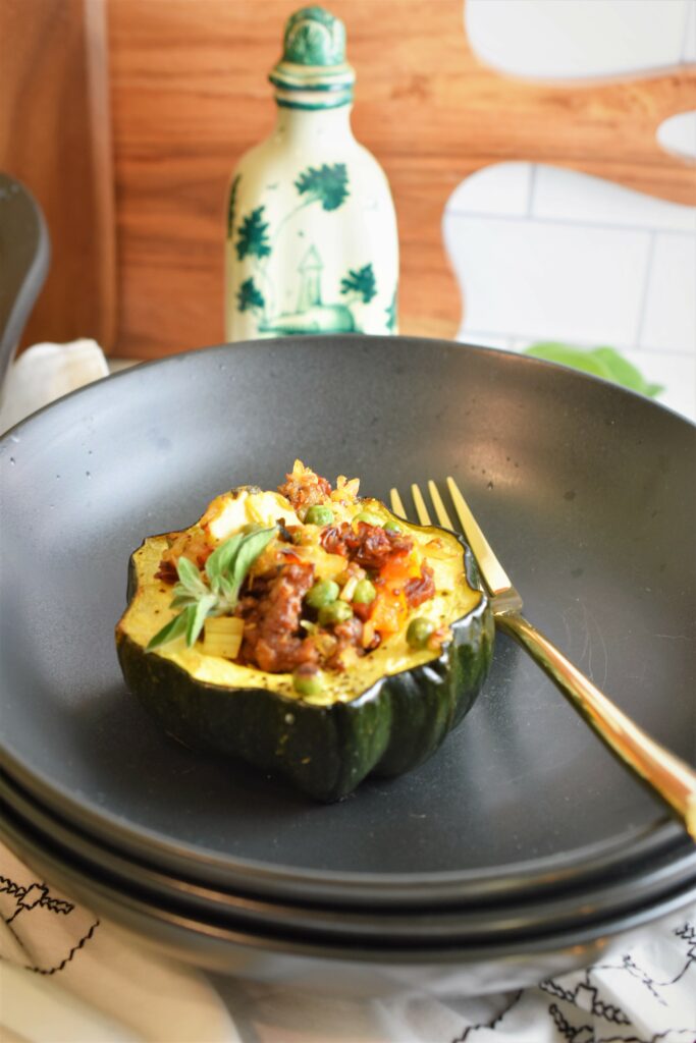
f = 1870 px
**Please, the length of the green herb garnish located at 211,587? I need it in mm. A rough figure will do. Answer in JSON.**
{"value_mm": 53}

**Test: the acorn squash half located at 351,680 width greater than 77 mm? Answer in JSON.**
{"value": true}

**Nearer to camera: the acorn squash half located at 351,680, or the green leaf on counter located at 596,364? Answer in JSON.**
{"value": "acorn squash half"}

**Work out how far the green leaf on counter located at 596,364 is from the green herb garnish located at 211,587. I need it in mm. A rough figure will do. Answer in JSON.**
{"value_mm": 405}

